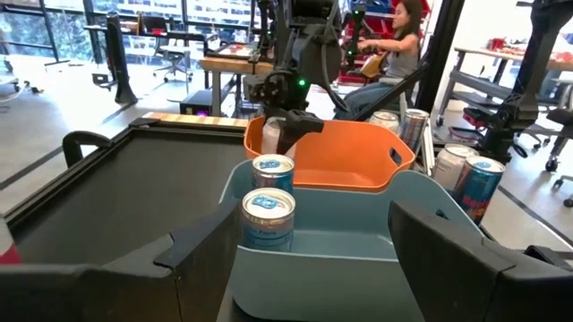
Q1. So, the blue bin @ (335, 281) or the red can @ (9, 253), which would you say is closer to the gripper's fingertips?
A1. blue bin

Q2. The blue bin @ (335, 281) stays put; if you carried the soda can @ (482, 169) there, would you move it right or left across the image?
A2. left

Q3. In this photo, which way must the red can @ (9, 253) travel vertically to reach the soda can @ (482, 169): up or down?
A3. up

